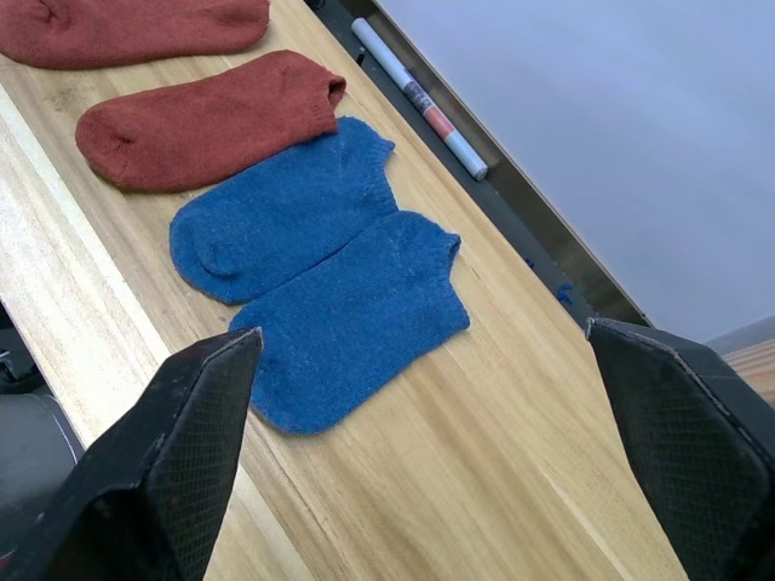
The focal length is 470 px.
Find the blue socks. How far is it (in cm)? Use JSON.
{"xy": [326, 266], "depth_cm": 31.4}
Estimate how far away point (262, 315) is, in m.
0.28
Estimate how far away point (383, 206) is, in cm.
35.5
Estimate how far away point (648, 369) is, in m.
0.08
